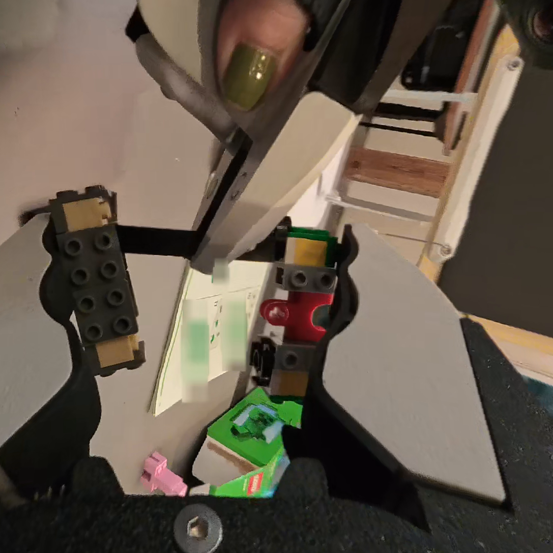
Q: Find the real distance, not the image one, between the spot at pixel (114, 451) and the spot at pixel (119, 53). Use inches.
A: 10.7 inches.
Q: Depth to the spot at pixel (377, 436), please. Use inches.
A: 2.8 inches.
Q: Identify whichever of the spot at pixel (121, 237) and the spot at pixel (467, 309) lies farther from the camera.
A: The spot at pixel (467, 309).
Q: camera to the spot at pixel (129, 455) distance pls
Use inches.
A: 12.7 inches.
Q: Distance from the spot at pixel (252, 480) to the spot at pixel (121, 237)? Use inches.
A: 14.8 inches.
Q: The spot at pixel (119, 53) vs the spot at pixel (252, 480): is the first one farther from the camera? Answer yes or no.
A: No.
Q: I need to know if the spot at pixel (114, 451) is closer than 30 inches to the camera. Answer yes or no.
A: Yes.
